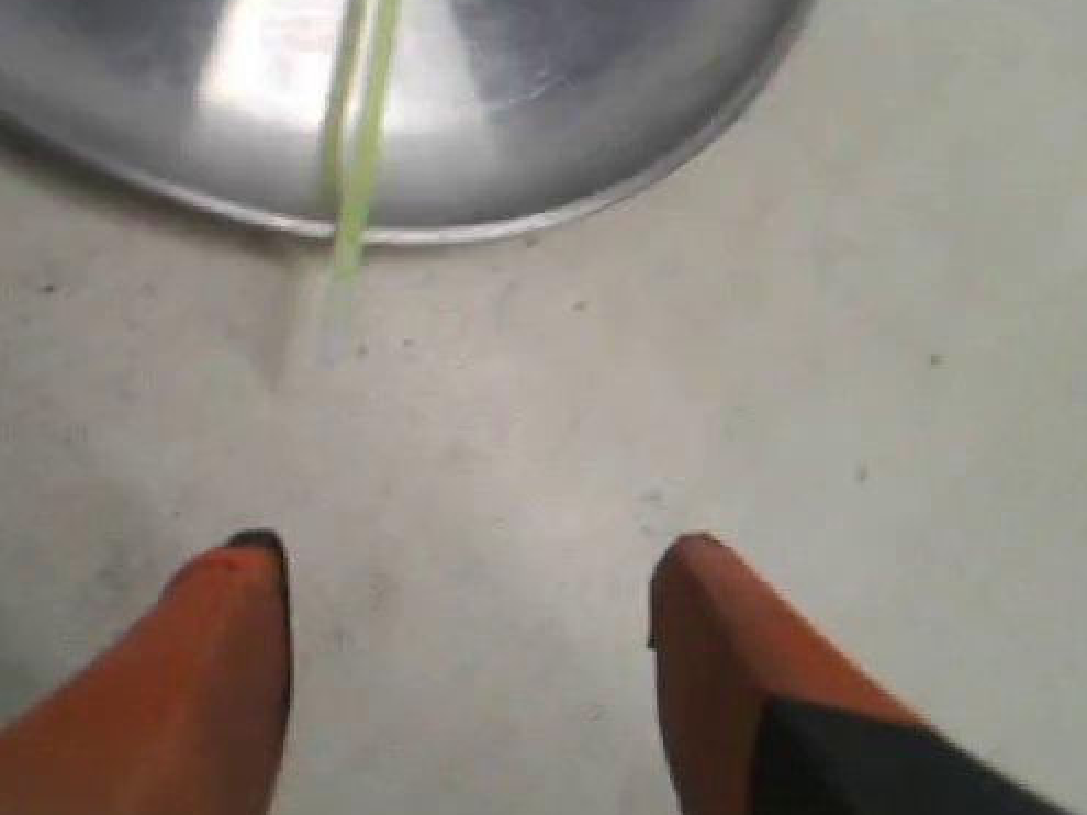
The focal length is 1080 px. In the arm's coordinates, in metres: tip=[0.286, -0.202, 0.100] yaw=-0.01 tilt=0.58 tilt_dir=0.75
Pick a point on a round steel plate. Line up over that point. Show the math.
Round steel plate: pixel (135, 3)
Where the gripper would land: (252, 495)
Error right in the image ≈ -0.022 m
Error up in the image ≈ 0.096 m
Image right, in the arm's axes = (cos(yaw), sin(yaw)) = (cos(-0.01), sin(-0.01)) = (1.000, -0.010)
Image up, in the arm's axes = (-sin(yaw), cos(yaw)) = (0.010, 1.000)
Move = error right × image right + error up × image up = -0.022 × (1.000, -0.010) + 0.096 × (0.010, 1.000) = (-0.021, 0.096) m
New position = tip + move = (0.286, -0.202) + (-0.021, 0.096) = (0.265, -0.106) m
Distance to move = √((-0.021)² + 0.096²) = 0.098 m
Already lined up (within 0.02 m)? 0.098 ≥ 0.02, so no
